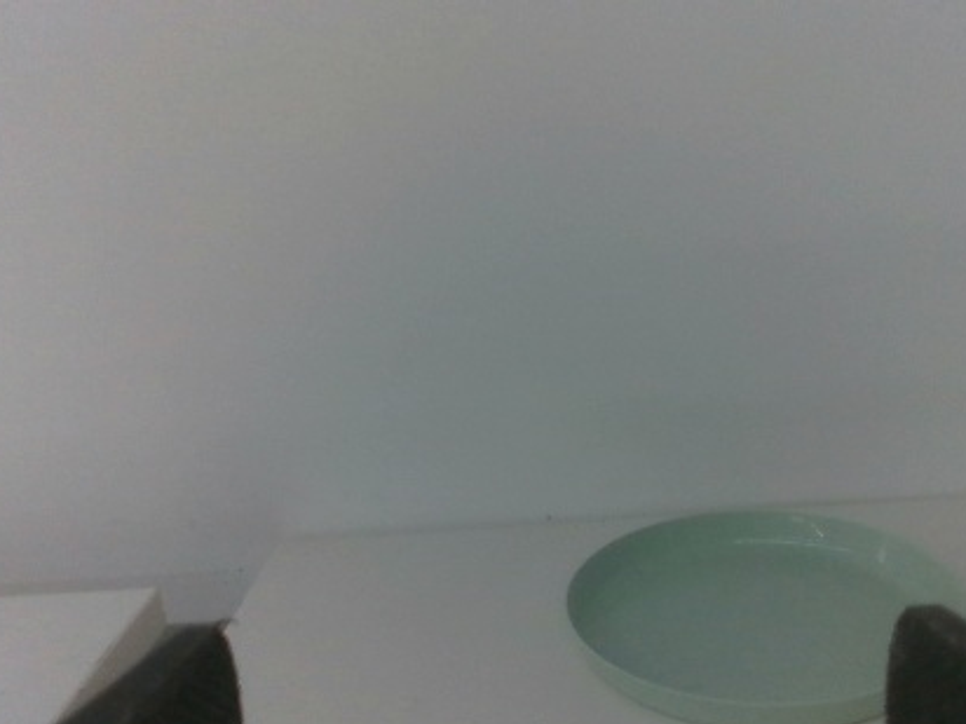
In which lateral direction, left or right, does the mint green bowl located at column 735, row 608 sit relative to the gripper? With respect to the fingers, the mint green bowl located at column 735, row 608 is located on the right.
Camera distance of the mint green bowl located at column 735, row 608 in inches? Measured from the camera, the mint green bowl located at column 735, row 608 is 20.8 inches away.
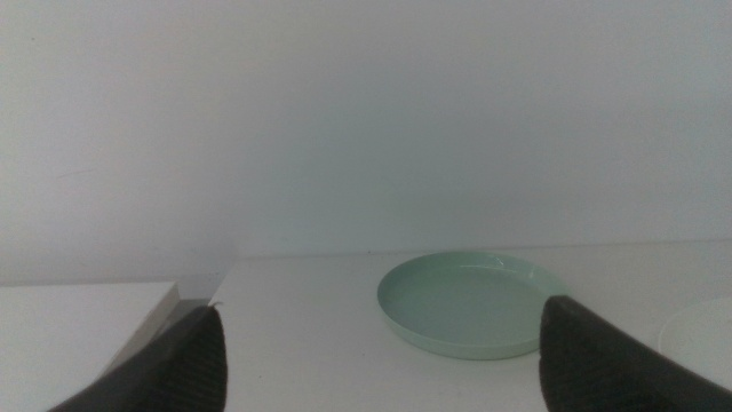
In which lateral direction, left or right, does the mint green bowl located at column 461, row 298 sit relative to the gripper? With respect to the fingers, the mint green bowl located at column 461, row 298 is located on the right.
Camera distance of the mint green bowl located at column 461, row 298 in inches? Measured from the camera, the mint green bowl located at column 461, row 298 is 20.8 inches away.
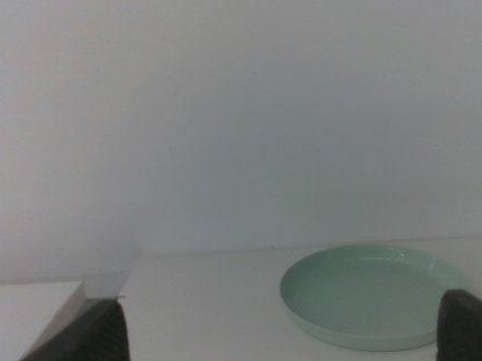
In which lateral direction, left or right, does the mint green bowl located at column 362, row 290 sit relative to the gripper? With respect to the fingers, the mint green bowl located at column 362, row 290 is located on the right.
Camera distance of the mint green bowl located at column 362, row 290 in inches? Measured from the camera, the mint green bowl located at column 362, row 290 is 20.8 inches away.
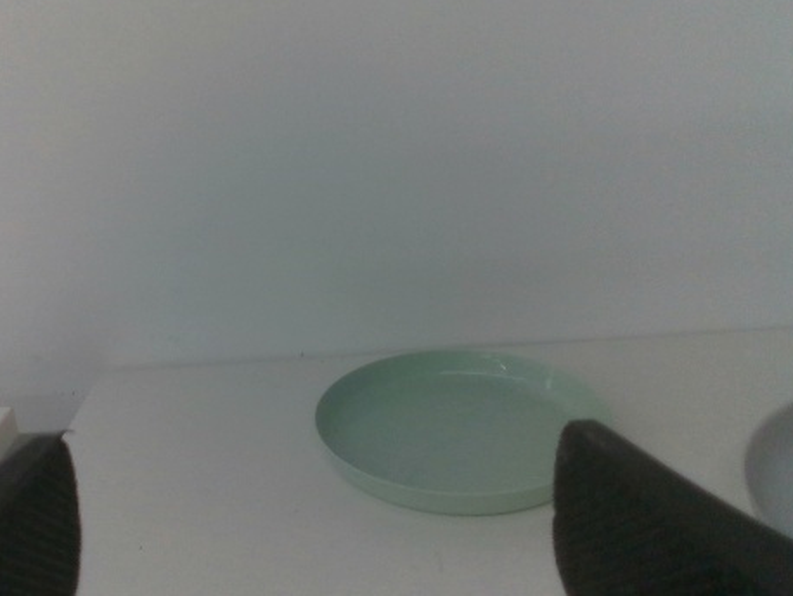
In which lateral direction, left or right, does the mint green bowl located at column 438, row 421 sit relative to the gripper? With respect to the fingers, the mint green bowl located at column 438, row 421 is located on the right.
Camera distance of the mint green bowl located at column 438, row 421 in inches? Measured from the camera, the mint green bowl located at column 438, row 421 is 20.8 inches away.
